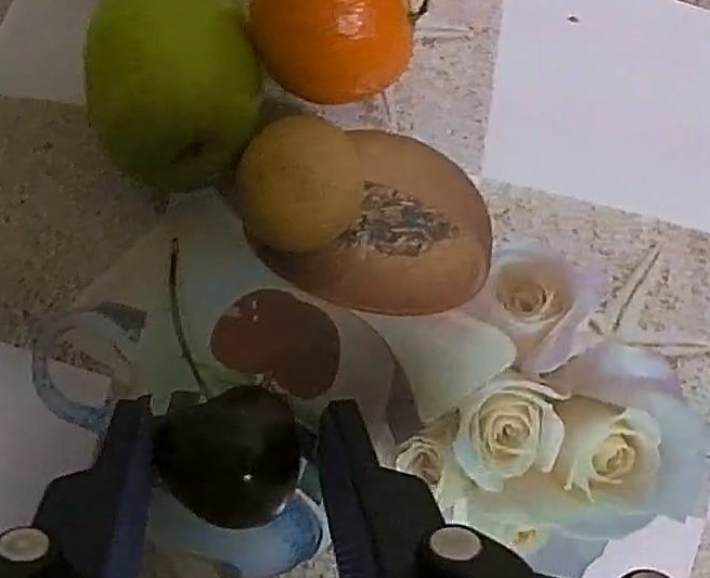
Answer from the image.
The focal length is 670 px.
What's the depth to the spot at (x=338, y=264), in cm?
13.9
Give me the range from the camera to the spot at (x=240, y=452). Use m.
0.112
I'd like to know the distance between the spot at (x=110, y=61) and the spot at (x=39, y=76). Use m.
0.051
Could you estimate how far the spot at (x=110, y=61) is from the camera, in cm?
11.5
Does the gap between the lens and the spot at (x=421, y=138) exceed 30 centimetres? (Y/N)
N
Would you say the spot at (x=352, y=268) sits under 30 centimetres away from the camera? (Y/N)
Y
